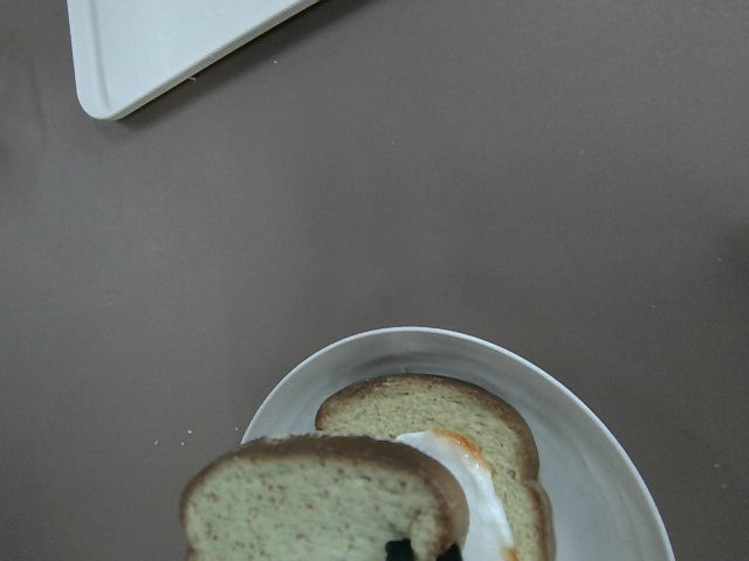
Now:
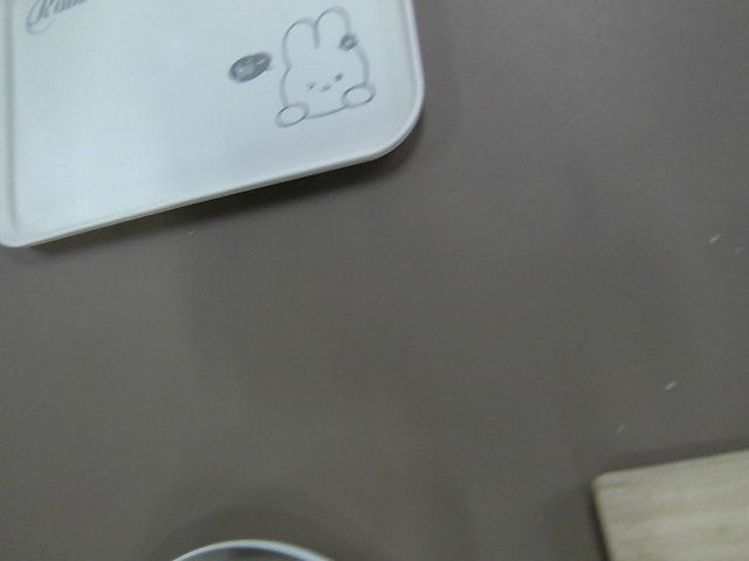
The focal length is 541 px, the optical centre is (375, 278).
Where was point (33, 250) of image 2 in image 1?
[123, 124]
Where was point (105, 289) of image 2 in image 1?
[198, 143]
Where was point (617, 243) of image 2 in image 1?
out of view
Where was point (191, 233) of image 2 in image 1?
[276, 63]
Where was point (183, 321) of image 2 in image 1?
[278, 153]
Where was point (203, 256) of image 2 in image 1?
[291, 83]
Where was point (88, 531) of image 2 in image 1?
[204, 384]
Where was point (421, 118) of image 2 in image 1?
out of view
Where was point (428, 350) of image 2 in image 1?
[551, 109]
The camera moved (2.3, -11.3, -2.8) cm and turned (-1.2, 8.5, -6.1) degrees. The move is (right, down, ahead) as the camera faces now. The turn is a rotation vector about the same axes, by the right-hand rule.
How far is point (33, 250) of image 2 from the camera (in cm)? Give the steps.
In image 1: (123, 124)
Lens distortion: small
Without the rotation = (123, 124) rotated by (1.2, -8.5, 6.1) degrees = (36, 65)
Shift in y = 65 - 250 = -185 px
Pixels from centre = 65 - 278 = -213 px
Depth = (focal length · move down - pixels from centre · move ahead) / shift = (541 · (-11.3) - (-213) · (-2.8)) / (-185) = (-6113.3 - 596.4) / (-185) = -6709.7 / (-185) = 36.3 cm
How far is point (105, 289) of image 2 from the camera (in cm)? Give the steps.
In image 1: (198, 143)
Lens distortion: small
Without the rotation = (198, 143) rotated by (1.2, -8.5, 6.1) degrees = (120, 98)
Shift in y = 98 - 289 = -191 px
Pixels from centre = 98 - 278 = -180 px
Depth = (focal length · move down - pixels from centre · move ahead) / shift = (541 · (-11.3) - (-180) · (-2.8)) / (-191) = (-6113.3 - 504) / (-191) = -6617.3 / (-191) = 34.6 cm
